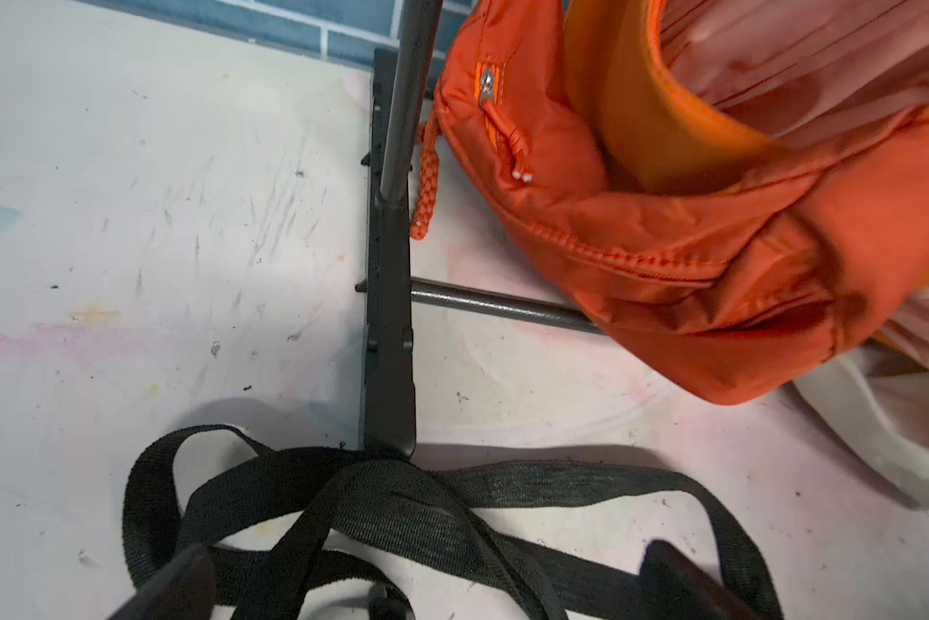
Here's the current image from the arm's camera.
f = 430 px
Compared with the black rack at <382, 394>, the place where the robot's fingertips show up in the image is lower.
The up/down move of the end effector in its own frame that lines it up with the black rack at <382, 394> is 5 cm down.
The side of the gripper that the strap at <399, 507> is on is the left.
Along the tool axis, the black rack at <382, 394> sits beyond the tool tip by 12 cm.
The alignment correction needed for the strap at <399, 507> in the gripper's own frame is 1 cm left and 9 cm down.
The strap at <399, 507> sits 22 cm from the camera.
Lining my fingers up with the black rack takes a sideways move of 2 cm left.
